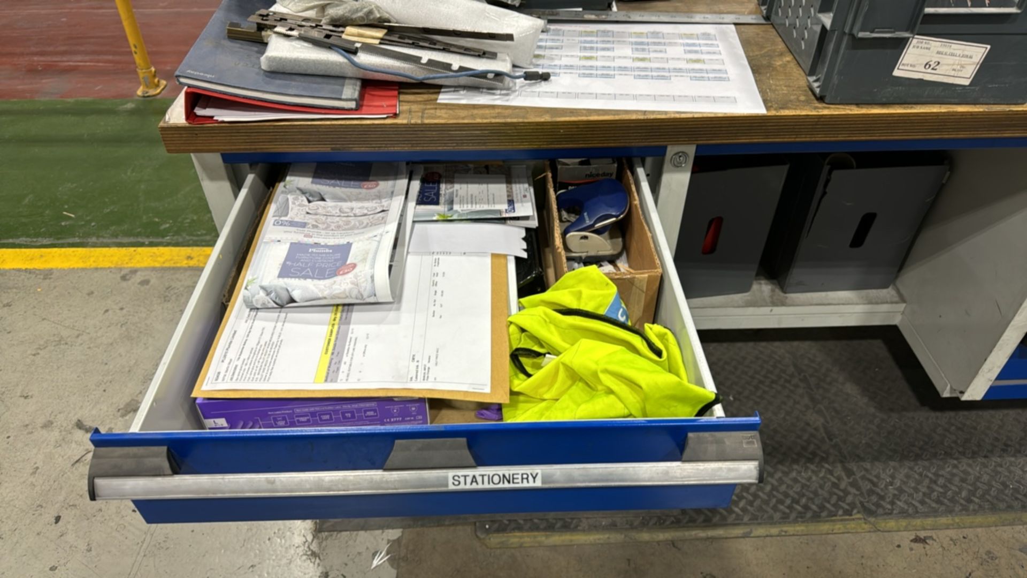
Query: What's your best estimate of how long the papers in folder at (x=374, y=341) is? Report lengths in millimetres. Answer in a sentence.
Result: Measured end to end, the papers in folder at (x=374, y=341) is approximately 340mm.
Query: For my lab report, what is the width of the papers in folder at (x=374, y=341)? Report lengths in millimetres. Answer in a sentence.
Result: The true width of the papers in folder at (x=374, y=341) is 235mm.
Query: If you stretched a string from the papers in folder at (x=374, y=341) straight to the metal ruler at (x=642, y=17), how long would it be? Report lengths in millimetres. Answer in a sentence.
Result: The straight-line distance between the papers in folder at (x=374, y=341) and the metal ruler at (x=642, y=17) is 644mm.
